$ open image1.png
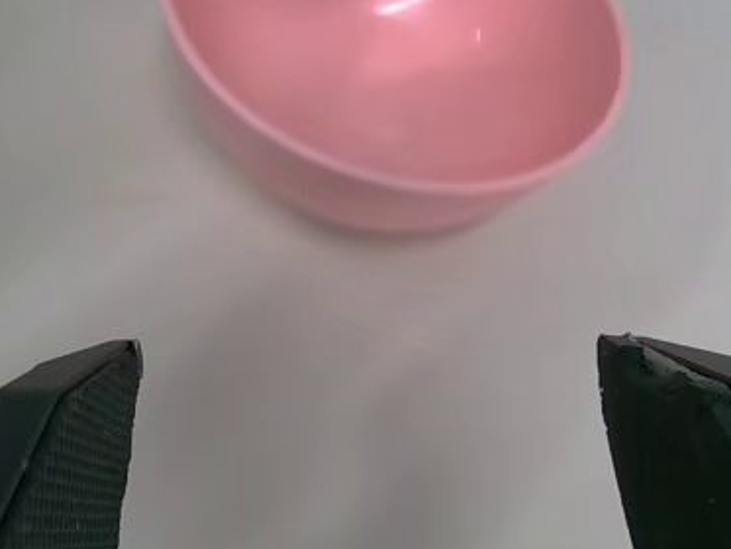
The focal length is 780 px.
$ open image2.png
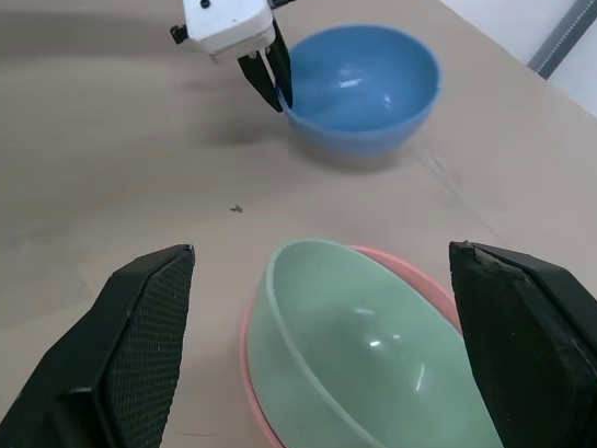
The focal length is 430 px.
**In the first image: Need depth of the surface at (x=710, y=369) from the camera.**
The camera is 82 millimetres from the surface at (x=710, y=369).

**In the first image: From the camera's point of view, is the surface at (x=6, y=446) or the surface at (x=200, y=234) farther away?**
It would be the surface at (x=200, y=234).

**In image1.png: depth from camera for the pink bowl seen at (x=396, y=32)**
276 millimetres.

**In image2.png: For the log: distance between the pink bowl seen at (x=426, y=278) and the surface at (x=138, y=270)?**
That's roughly 225 millimetres.

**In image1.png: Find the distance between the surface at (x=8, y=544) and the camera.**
59 millimetres.

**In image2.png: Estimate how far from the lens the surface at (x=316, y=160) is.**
Approximately 366 millimetres.

